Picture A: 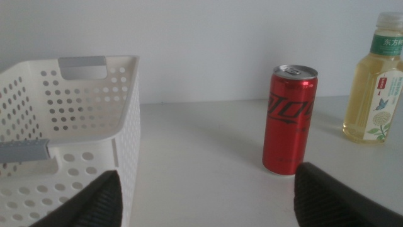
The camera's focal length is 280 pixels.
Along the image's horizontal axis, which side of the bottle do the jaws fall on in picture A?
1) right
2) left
2

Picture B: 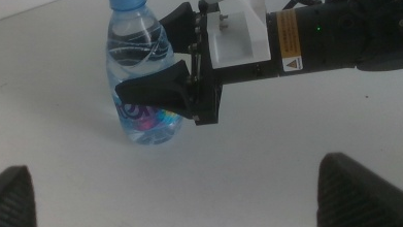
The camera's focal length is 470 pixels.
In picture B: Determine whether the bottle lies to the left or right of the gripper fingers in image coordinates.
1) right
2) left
2

